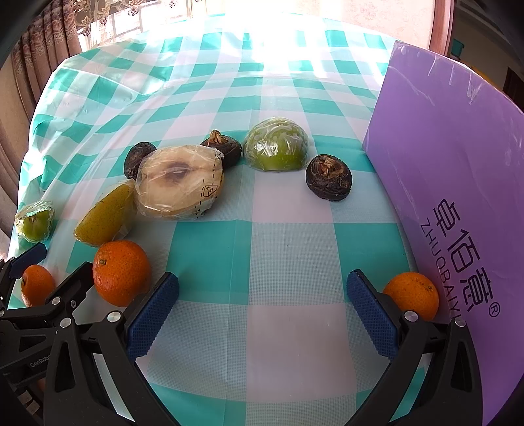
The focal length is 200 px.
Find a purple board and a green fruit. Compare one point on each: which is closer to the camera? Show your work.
Purple board: pixel (415, 144), depth ~ 10.0 cm
Green fruit: pixel (275, 145), depth ~ 14.5 cm
Comparison: 10.0 < 14.5
Closer: purple board
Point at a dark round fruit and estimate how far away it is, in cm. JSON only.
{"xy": [328, 176], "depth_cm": 13.7}
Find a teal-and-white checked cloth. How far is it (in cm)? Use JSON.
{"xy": [262, 340], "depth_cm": 9.2}
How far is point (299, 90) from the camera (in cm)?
28.1
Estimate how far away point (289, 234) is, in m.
0.131
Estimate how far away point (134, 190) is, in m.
0.112
